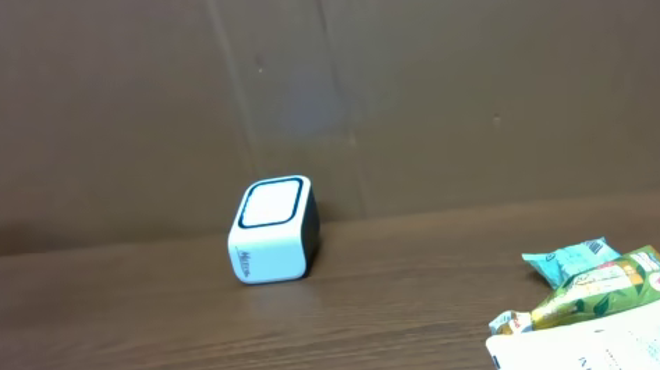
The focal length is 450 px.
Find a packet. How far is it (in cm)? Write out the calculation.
Position in the image: (577, 258)
Edge pixels: (538, 271), (618, 254)
Span in pixels = √((618 - 538)² + (271 - 254)²) = 82 px
Physical span ≈ 7.3 cm
Depth = focal length · physical span / span in pixels = 450 · 7.3 / 82 = 40.1 cm
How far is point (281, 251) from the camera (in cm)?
50.9
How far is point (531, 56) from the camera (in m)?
0.53
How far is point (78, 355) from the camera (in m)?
0.46
